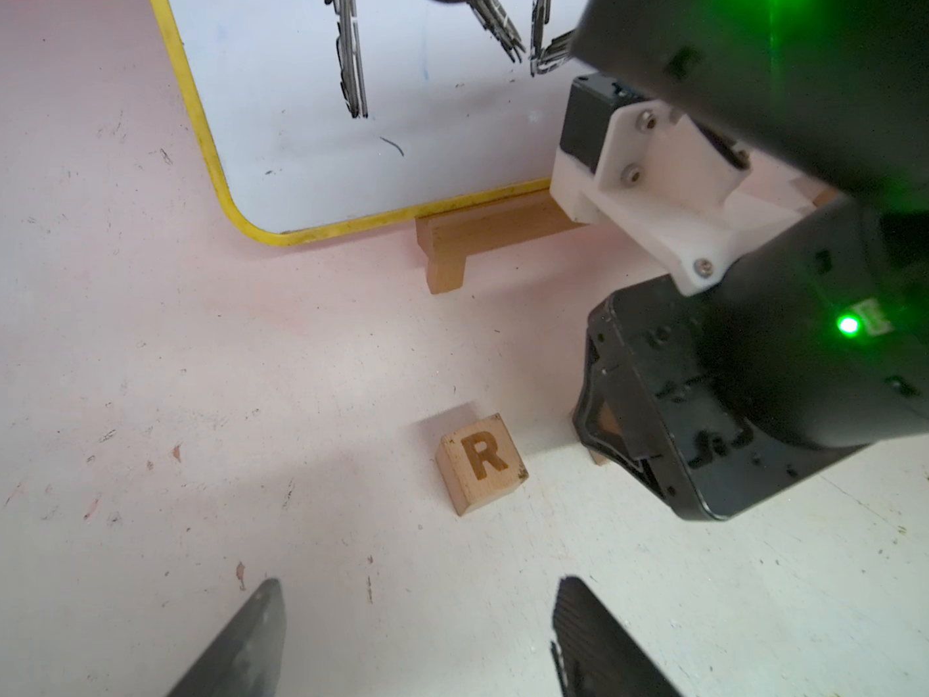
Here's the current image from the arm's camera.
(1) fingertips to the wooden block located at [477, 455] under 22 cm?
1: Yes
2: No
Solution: 1
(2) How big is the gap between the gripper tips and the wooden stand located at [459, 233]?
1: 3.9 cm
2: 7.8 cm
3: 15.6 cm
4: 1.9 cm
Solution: 3
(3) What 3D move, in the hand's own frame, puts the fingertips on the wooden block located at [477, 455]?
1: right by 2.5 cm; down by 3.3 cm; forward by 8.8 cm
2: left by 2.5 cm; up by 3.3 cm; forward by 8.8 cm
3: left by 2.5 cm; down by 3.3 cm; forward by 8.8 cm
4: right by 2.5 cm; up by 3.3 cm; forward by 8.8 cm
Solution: 1
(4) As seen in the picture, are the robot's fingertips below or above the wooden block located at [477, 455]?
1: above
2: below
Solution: 2
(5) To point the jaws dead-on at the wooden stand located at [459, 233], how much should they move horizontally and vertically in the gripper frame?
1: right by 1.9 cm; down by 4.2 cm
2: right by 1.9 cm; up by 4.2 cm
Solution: 2
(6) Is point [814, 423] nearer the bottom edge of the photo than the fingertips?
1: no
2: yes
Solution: 1
